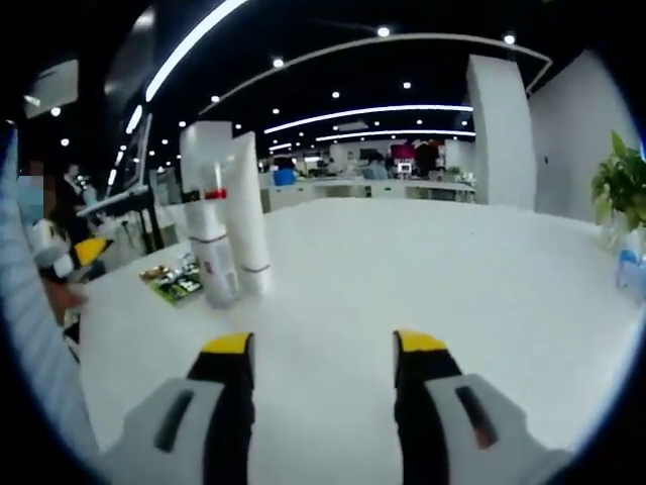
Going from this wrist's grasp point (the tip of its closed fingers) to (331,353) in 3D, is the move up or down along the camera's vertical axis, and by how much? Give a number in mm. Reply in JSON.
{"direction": "down", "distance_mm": 37}

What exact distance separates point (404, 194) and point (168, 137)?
4.971m

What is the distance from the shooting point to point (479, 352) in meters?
0.126

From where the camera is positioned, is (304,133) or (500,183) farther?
(304,133)

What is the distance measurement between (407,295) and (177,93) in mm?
4220

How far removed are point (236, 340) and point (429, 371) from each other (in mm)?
90

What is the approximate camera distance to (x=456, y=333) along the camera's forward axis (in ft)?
0.511

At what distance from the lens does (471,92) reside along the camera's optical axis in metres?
1.779

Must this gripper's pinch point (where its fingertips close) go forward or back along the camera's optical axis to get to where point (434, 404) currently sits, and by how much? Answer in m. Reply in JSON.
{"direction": "back", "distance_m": 0.081}

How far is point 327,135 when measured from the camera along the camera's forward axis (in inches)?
187.44

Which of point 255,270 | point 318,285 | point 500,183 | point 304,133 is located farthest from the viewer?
point 304,133

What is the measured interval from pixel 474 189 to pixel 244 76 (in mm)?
3772

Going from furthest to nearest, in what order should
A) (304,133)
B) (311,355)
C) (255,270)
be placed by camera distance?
(304,133) > (255,270) > (311,355)

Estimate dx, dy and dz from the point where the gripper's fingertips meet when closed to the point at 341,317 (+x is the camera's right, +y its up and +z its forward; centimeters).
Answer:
(0.7, -2.2, 7.9)

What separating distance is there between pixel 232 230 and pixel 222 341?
169mm

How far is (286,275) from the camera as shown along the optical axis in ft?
1.022

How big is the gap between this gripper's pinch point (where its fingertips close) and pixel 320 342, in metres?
0.058

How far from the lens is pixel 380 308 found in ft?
0.705

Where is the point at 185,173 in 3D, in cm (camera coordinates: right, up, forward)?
(-275.6, 137.0, 340.8)

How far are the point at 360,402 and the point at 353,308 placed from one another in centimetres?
11.7

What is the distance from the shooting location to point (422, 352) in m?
0.080

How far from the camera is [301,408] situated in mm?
107

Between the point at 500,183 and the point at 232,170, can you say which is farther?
the point at 500,183

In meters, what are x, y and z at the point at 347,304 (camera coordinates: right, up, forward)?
(0.027, -0.070, 0.229)

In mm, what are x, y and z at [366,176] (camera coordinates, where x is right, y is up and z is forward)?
(700, 1066, 3273)

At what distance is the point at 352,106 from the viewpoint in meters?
3.777

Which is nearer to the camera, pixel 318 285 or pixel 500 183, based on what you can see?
pixel 318 285
